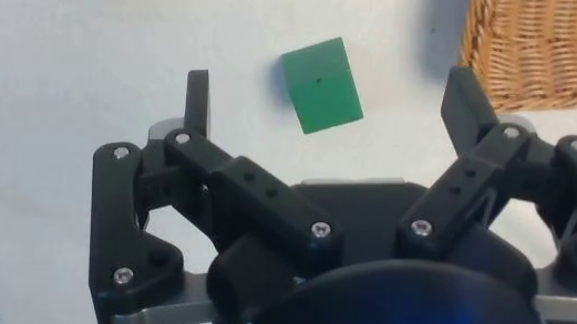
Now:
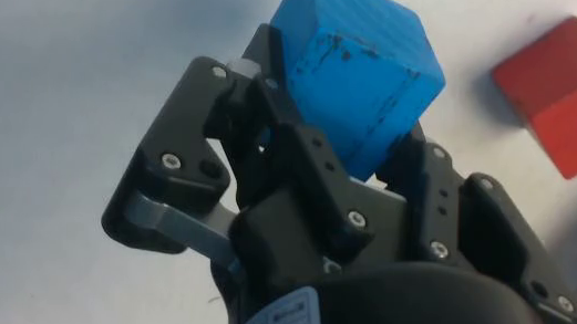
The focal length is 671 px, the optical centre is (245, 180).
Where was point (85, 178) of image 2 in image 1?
[64, 73]
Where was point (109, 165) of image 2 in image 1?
[73, 59]
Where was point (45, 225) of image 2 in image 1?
[58, 113]
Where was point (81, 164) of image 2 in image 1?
[56, 64]
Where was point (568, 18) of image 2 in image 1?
out of view
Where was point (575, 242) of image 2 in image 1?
[445, 6]
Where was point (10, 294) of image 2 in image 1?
[64, 169]
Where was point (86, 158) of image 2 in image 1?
[57, 59]
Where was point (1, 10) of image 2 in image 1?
out of view
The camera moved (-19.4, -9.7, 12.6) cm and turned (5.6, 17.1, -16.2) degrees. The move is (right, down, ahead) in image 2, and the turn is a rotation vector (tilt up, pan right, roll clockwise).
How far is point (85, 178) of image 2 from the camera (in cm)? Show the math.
Match in image 1: (64, 73)
Lens distortion: small
Corrected for the turn = (64, 73) rotated by (-5.6, -17.1, 16.2) degrees = (-135, 48)
Shift in x = -135 − 85 = -220 px
Pixels from centre = -135 − 245 = -380 px
Depth = (focal length × move right − pixels from centre × move ahead) / shift = (671 × (-19.4) − (-380) × 12.6) / (-220) = (-13017.4 − (-4788)) / (-220) = -8229.4 / (-220) = 37.4 cm
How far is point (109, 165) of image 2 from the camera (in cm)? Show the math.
Match in image 1: (73, 59)
Lens distortion: small
Corrected for the turn = (73, 59) rotated by (-5.6, -17.1, 16.2) degrees = (-119, 37)
Shift in x = -119 − 109 = -228 px
Pixels from centre = -119 − 245 = -364 px
Depth = (focal length × move right − pixels from centre × move ahead) / shift = (671 × (-19.4) − (-364) × 12.6) / (-228) = (-13017.4 − (-4586.4)) / (-228) = -8431 / (-228) = 37.0 cm
